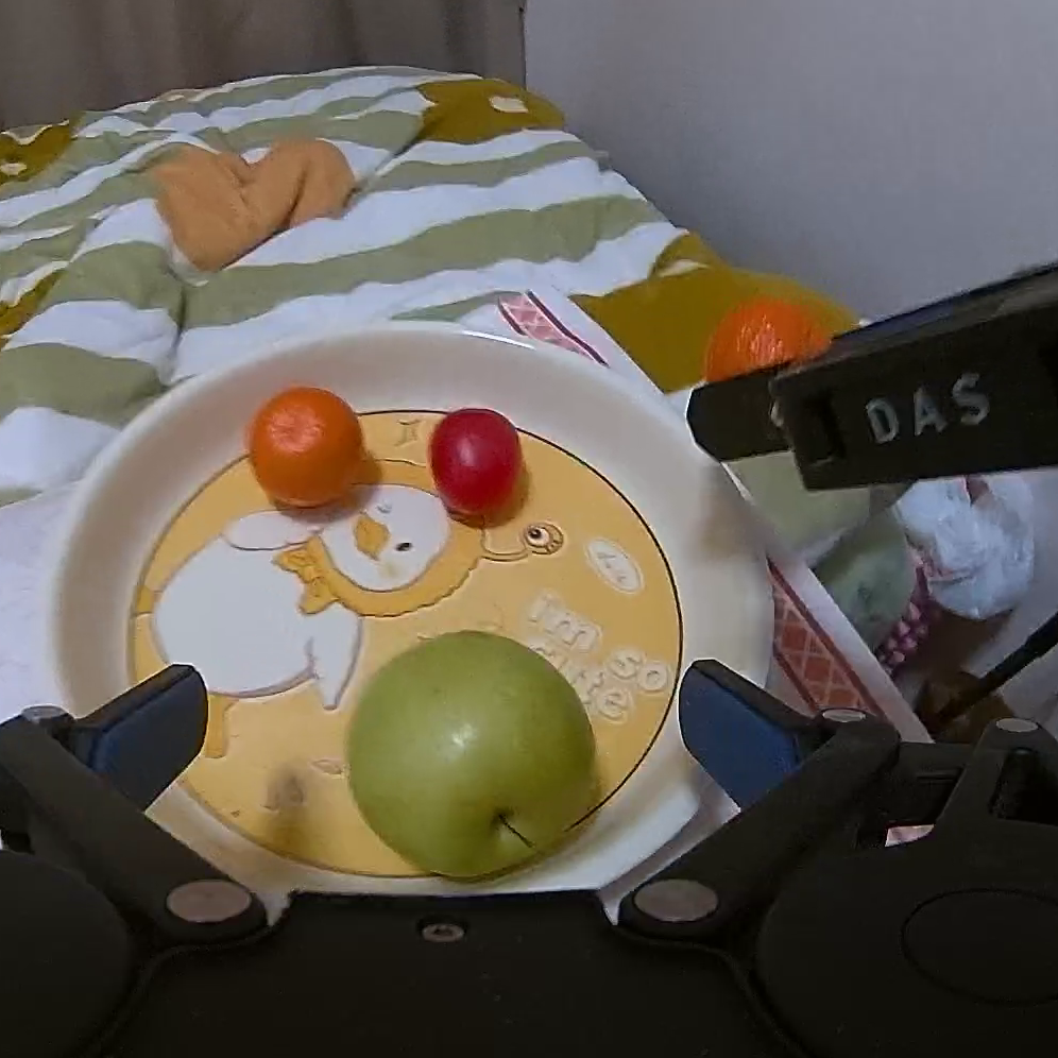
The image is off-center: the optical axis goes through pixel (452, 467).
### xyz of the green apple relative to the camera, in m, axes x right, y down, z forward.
(0.005, 0.046, 0.146)

